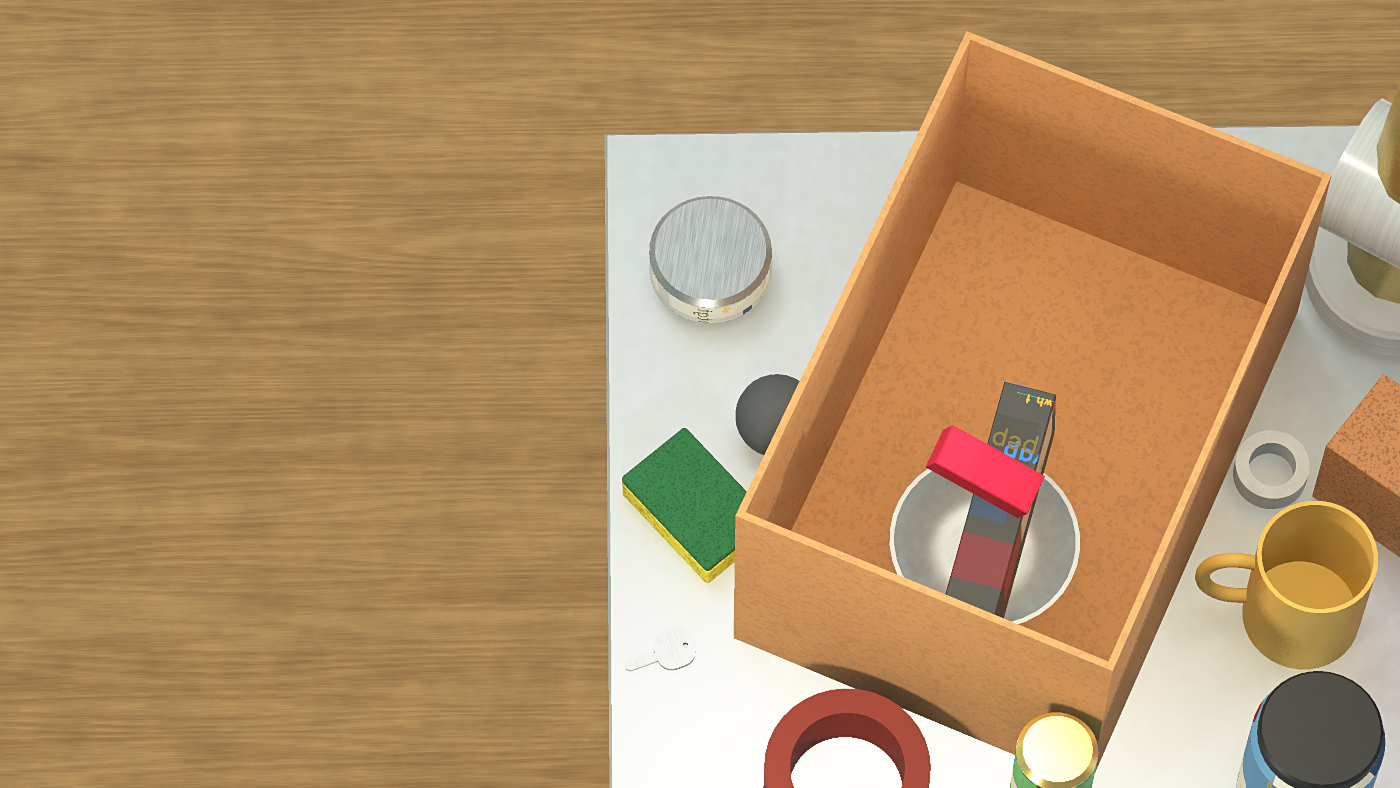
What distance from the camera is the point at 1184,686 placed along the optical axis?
11.913 feet

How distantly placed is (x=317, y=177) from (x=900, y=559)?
107.2cm

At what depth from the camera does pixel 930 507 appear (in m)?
3.666

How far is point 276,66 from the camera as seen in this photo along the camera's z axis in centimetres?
460.3

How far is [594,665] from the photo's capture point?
4.386 m

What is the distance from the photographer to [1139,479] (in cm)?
368.8

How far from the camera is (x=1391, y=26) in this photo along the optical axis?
15.151 ft

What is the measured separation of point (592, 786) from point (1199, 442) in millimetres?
826

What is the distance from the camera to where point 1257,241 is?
366.0 centimetres

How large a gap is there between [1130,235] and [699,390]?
1.042ft

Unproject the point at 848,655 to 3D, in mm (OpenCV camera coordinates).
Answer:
(99, 174, 3579)

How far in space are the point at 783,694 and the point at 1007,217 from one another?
38.7 centimetres

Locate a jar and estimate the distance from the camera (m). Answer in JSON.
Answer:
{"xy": [1314, 736], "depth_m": 3.482}

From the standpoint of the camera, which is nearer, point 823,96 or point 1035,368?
point 1035,368

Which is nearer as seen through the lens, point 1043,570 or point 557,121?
point 1043,570

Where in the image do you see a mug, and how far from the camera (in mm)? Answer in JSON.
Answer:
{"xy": [1302, 584], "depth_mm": 3656}

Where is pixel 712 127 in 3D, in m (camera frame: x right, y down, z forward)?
(0.011, -0.226, 4.580)

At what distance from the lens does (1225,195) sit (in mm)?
3620
